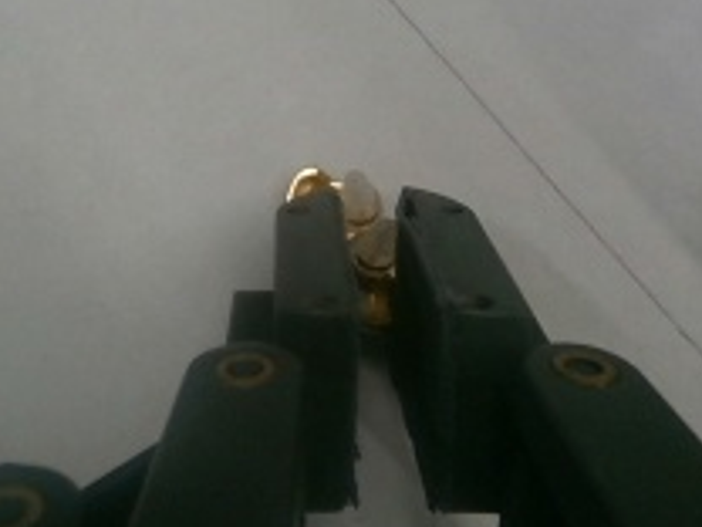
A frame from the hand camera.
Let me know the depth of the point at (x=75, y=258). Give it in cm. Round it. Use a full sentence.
The camera sees the point at (x=75, y=258) at a depth of 11 cm.
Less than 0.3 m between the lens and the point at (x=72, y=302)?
yes
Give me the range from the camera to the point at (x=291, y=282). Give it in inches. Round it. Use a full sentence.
The distance between the lens and the point at (x=291, y=282) is 3 in.
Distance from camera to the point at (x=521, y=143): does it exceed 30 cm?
no
